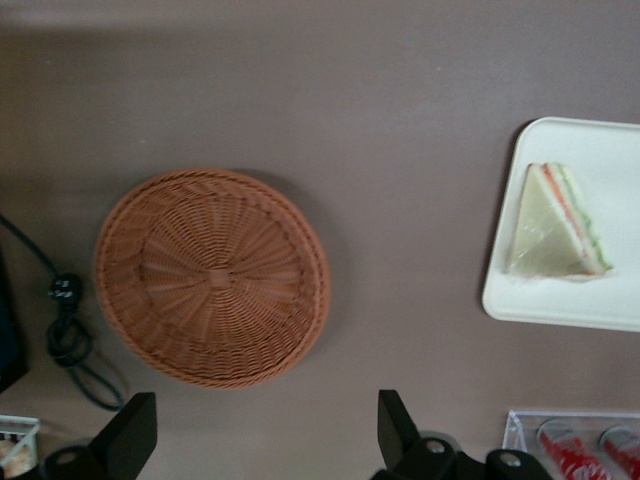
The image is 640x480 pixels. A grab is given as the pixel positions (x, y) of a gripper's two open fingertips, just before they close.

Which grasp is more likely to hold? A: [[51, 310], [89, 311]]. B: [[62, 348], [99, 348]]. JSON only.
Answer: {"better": "A", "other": "finger_hits_object"}

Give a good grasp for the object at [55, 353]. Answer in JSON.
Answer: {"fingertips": [[47, 316], [86, 318]]}

